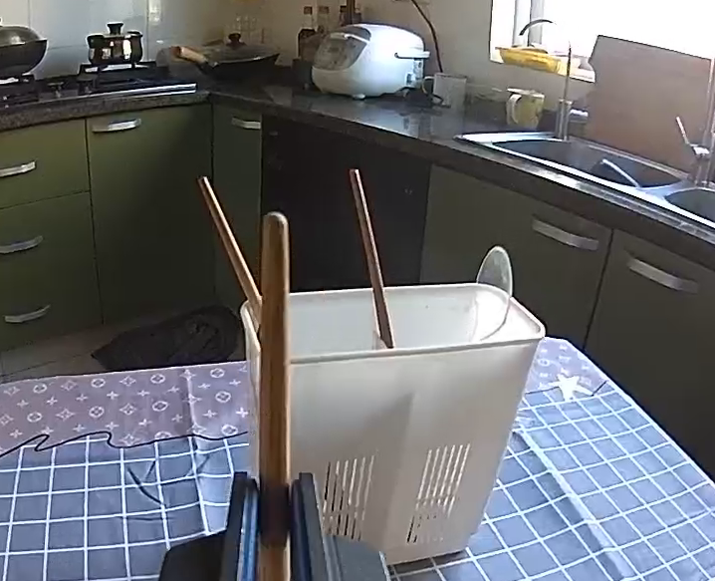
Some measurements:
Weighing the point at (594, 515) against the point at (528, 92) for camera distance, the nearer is the point at (594, 515).
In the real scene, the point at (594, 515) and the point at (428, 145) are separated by 34.5 inches, point to point.
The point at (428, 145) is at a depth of 45.4 inches.
